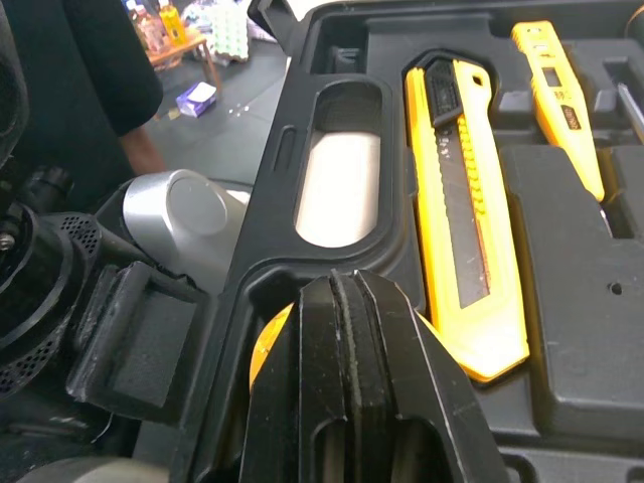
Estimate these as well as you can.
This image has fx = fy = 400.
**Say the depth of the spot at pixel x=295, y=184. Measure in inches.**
approximately 5.2 inches

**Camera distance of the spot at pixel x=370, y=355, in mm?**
approximately 65 millimeters

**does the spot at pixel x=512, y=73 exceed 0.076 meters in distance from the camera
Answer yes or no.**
yes

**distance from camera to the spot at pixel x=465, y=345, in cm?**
approximately 10.0 centimeters

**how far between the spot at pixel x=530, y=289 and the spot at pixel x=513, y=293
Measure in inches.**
approximately 0.2 inches

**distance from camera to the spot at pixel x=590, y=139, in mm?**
approximately 138 millimeters

